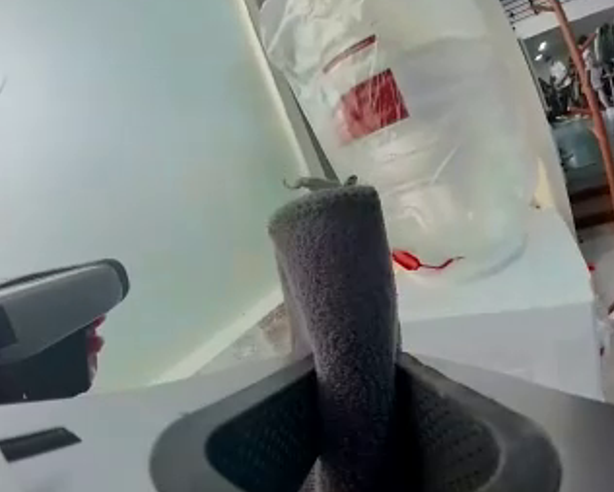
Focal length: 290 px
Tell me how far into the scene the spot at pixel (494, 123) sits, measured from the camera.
about 25.5cm
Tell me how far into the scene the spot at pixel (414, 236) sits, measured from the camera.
about 35.9cm
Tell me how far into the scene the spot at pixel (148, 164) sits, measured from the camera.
about 64.5cm
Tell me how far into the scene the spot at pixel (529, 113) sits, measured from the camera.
about 115.4cm
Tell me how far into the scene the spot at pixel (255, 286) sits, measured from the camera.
about 78.6cm
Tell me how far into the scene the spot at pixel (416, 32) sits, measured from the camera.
about 24.5cm
